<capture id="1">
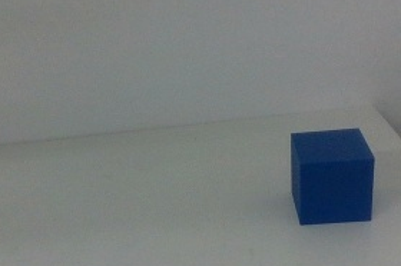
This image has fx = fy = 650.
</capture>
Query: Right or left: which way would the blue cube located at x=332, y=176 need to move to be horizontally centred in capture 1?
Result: Left
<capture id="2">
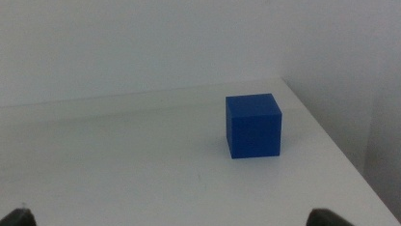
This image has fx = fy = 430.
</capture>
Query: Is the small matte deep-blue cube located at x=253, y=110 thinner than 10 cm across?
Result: Yes
